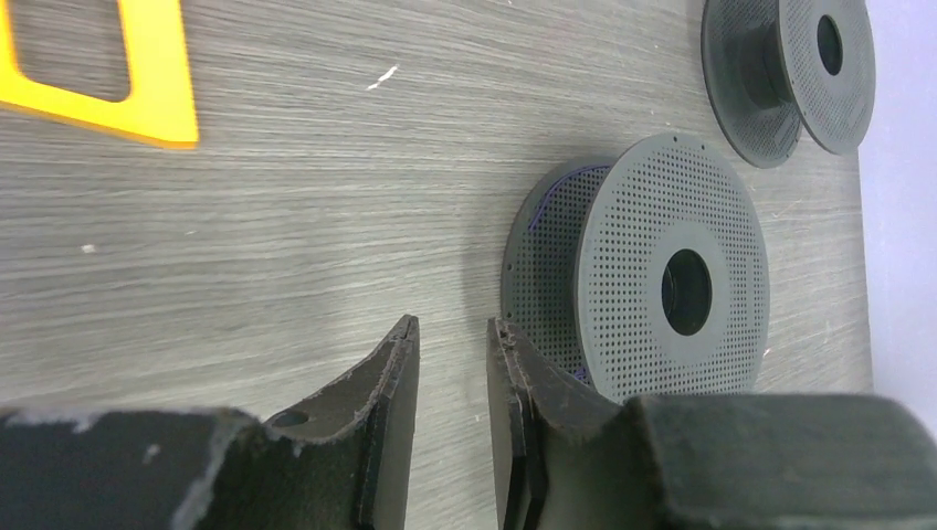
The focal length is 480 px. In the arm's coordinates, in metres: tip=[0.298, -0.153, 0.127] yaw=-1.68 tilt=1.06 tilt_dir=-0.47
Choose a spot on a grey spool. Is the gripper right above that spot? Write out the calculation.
Grey spool: pixel (655, 336)
Spot straight below the gripper: (343, 317)
Error right in the picture ≈ 0.164 m
Error up in the picture ≈ -0.010 m
Picture right, in the arm's axes = (cos(yaw), sin(yaw)) = (cos(-1.68), sin(-1.68)) = (-0.109, -0.994)
Picture up, in the arm's axes = (-sin(yaw), cos(yaw)) = (0.994, -0.109)
Move = error right * picture right + error up * picture up = 0.164 * (-0.109, -0.994) + (-0.010) * (0.994, -0.109) = (-0.028, -0.162) m
New position = tip + move = (0.298, -0.153) + (-0.028, -0.162) = (0.270, -0.315) m
Distance to move = sqrt((-0.028)^2 + (-0.162)^2) = 0.164 m
Lined up (within 0.02 m)? 0.164 >= 0.02, so no
